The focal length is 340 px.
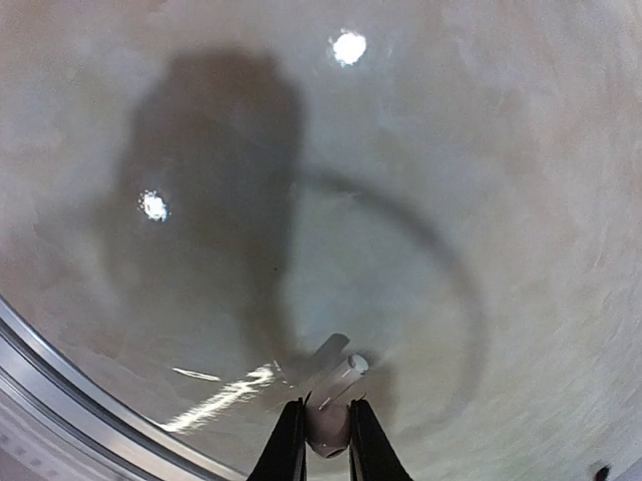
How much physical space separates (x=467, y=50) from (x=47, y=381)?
170mm

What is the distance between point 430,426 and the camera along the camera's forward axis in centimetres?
11.9

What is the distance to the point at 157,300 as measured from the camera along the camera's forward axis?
0.083 m

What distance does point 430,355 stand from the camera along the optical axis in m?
0.102

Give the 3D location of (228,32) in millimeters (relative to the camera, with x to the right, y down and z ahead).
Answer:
(-20, -43, 61)

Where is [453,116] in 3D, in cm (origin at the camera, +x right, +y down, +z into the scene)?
(3.1, -2.9, 7.3)

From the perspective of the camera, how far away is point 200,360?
92 mm

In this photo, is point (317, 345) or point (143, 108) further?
point (317, 345)

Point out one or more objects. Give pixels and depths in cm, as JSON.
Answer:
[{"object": "pale earbud", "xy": [330, 411], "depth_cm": 8.7}]

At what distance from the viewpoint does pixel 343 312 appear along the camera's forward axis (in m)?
0.091

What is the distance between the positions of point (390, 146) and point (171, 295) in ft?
0.217

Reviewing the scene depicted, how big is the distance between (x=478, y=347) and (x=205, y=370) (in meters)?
0.089

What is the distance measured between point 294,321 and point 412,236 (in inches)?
1.51

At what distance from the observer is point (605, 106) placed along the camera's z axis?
7.5 cm

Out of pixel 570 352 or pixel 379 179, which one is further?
pixel 570 352

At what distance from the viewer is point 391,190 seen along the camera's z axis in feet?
0.259

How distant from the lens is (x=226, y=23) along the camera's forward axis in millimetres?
60

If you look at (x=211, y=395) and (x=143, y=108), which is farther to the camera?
(x=211, y=395)
